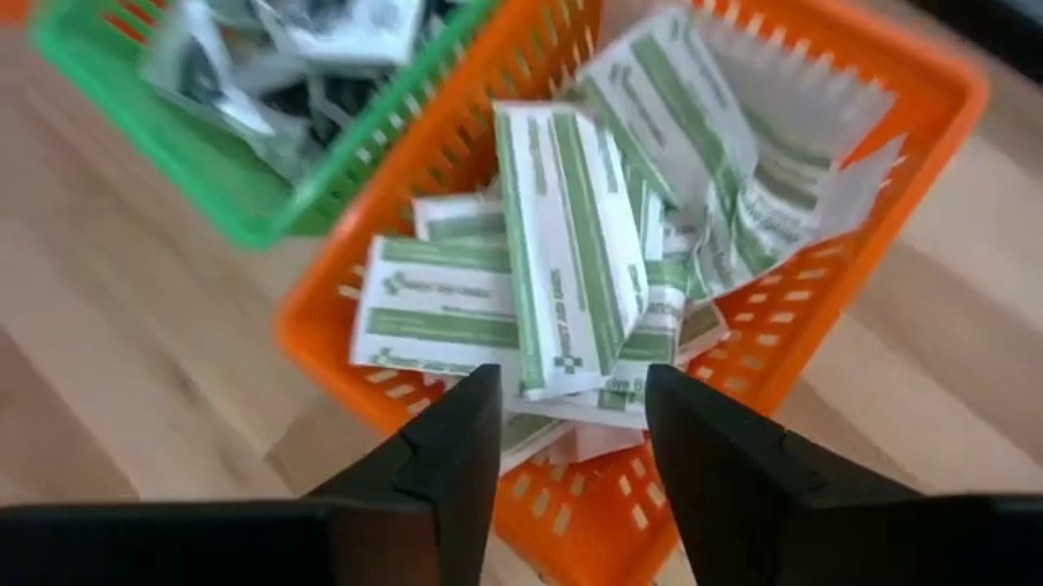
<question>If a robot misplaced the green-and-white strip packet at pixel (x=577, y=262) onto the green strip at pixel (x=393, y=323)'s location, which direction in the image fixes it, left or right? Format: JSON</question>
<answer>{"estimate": "right"}</answer>
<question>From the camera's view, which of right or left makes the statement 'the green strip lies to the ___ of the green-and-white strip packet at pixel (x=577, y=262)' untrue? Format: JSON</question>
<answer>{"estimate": "right"}</answer>
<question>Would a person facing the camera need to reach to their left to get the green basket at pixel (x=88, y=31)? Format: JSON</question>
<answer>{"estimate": "no"}</answer>
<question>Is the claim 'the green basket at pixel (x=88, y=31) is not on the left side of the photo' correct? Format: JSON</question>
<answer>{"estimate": "no"}</answer>
